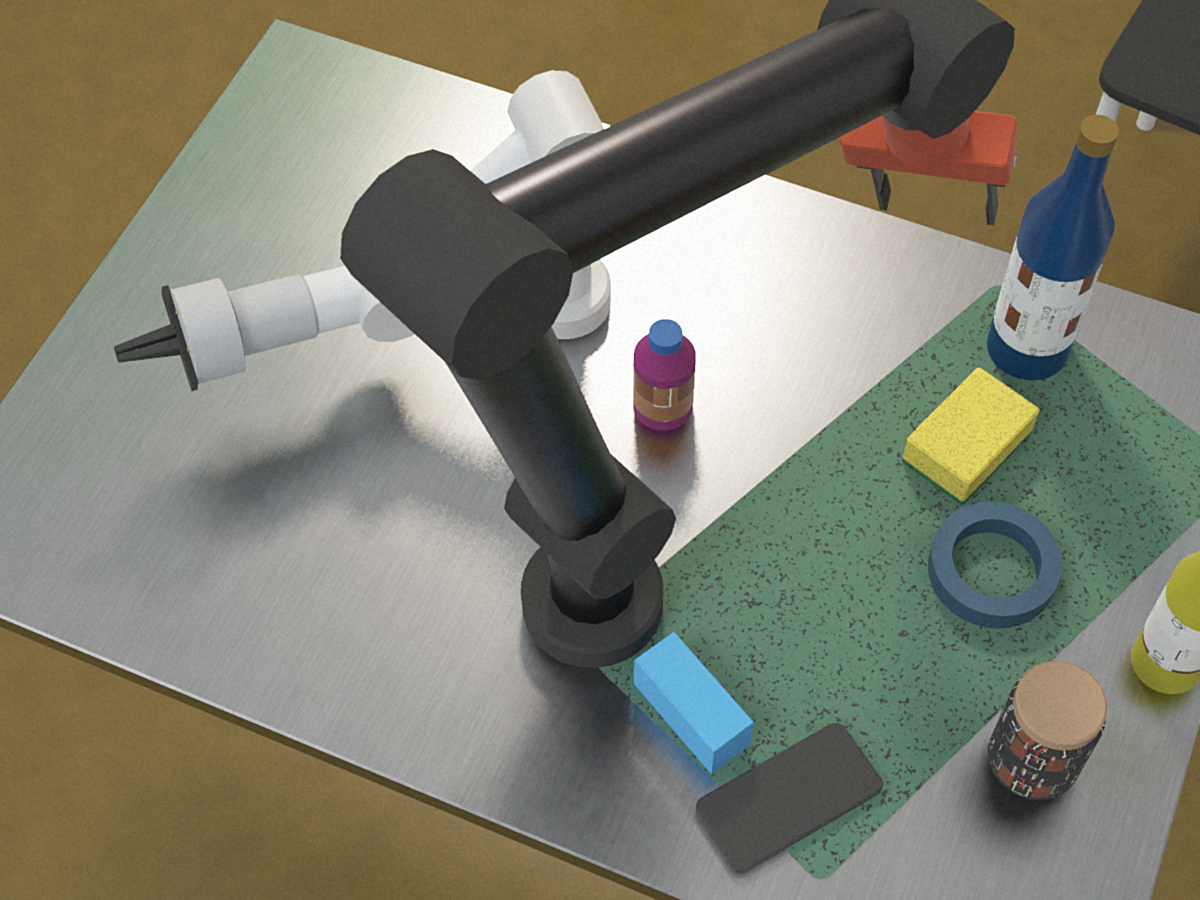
**What's the distance to the phone @ 788,797 from the camera position?
A) 1.5 m
B) 0.7 m**
A

**What's the distance to the sponge @ 970,435 from the camera position?
A) 0.8 m
B) 1.6 m**
B

**What's the distance to the bottle @ 1055,261 from the camera position?
A) 2.9 m
B) 1.5 m
C) 5.5 m**
B

**What's the distance to the jar @ 1047,730 from the camera position?
A) 0.3 m
B) 0.7 m
C) 0.2 m
D) 1.4 m**
D

**What's the distance to the spot at 1037,583 from the camera position?
A) 2.3 m
B) 1.0 m
C) 1.6 m**
C

**What's the distance to the spot at 997,764 from the camera position?
A) 2.6 m
B) 1.5 m**
B

**Estimate depth: the spot at 554,303.
A) 1.1 m
B) 0.3 m
C) 0.1 m
D) 0.5 m**
A

**Am I right that the spot at 914,435 is closer to the camera than the spot at 171,800, or not?
A) Yes
B) No**
A

